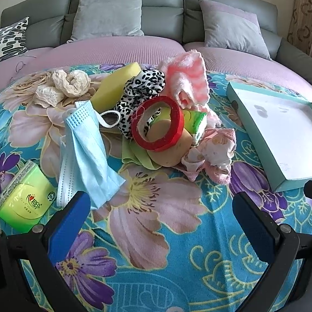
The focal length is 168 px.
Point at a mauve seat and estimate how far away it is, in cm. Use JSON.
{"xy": [112, 47], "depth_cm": 53.3}
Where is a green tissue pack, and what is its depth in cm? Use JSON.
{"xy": [24, 199], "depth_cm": 10.5}
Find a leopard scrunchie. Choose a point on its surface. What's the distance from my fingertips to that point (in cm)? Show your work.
Where the fingertips would meet: pixel (160, 188), depth ≈ 13.1 cm
Leopard scrunchie: pixel (139, 91), depth ≈ 19.1 cm
Ahead = object depth − fingertip depth = 19.1 − 13.1 = 6.0 cm
Right of the fingertips ≈ -2.4 cm
Down from the fingertips ≈ -9.9 cm
Straight-line distance = √(ahead² + right² + down²) = √(6.0² + (-2.4)² + (-9.9)²) = 11.8 cm
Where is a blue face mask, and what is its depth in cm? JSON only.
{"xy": [85, 148], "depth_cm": 12.6}
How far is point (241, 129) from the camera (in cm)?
24.9
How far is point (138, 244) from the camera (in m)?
0.12
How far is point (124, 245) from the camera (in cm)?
12.2
